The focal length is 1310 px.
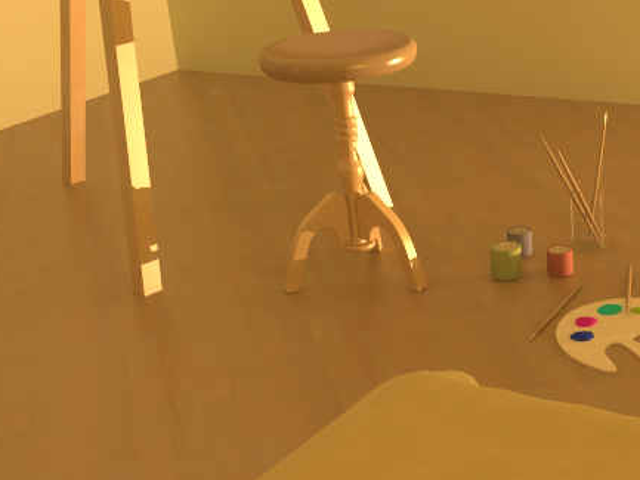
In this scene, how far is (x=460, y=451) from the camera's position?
4.70ft

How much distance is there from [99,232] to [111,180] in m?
0.49

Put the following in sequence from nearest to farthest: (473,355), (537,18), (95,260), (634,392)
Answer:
(634,392) < (473,355) < (95,260) < (537,18)

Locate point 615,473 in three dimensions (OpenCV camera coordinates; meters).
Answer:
(0.31, 0.25, 1.34)

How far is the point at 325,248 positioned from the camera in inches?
132

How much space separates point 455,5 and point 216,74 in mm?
1152

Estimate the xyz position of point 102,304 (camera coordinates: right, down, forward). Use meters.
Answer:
(-0.50, 0.16, 3.15)

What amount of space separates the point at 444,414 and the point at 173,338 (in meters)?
1.47

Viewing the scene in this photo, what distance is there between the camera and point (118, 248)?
3515 millimetres

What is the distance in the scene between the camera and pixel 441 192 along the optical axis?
370 centimetres

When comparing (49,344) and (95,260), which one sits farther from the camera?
(95,260)

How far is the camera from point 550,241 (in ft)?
10.6

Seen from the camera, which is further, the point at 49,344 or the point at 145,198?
the point at 145,198

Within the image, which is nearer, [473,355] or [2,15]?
[473,355]

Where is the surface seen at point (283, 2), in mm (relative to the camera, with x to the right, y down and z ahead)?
(-131, -894, 5128)

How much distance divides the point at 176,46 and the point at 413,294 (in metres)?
2.78

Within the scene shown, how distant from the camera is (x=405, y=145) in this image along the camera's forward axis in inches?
165

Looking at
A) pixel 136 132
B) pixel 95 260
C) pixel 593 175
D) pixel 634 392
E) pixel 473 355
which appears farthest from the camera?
pixel 593 175

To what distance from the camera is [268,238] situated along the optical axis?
347cm

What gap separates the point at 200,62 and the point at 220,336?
275 centimetres

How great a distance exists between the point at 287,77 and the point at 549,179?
3.68 feet

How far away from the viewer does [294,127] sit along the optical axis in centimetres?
451

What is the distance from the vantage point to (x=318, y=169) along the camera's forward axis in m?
4.03
